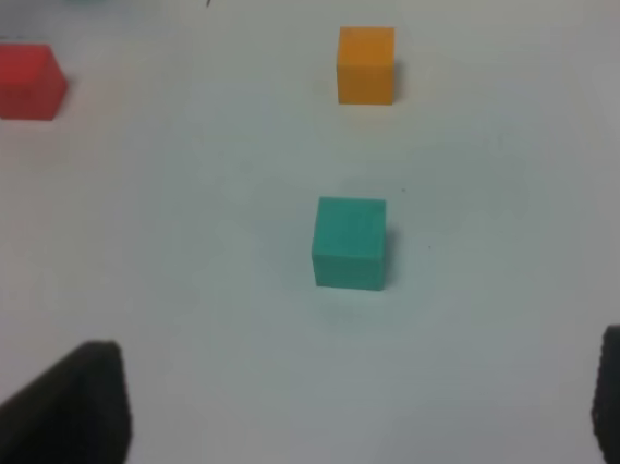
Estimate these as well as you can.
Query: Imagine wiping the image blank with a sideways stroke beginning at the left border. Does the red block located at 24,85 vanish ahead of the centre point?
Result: yes
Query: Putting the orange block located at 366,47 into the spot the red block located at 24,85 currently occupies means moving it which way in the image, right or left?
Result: left
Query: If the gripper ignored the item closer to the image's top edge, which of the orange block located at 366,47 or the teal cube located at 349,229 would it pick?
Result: the teal cube
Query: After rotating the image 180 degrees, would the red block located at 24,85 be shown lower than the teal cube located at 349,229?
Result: yes
